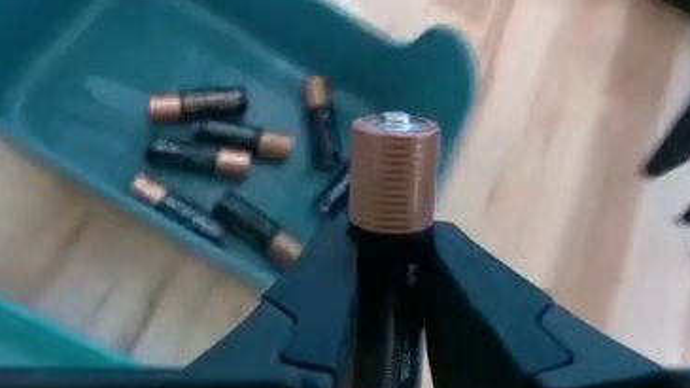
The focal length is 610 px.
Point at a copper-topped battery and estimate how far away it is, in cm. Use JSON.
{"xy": [396, 137], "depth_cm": 9.5}
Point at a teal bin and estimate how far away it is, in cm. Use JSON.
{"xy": [93, 8], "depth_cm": 31.4}
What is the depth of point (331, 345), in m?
0.065
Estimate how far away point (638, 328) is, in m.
0.330
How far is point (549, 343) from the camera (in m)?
0.064
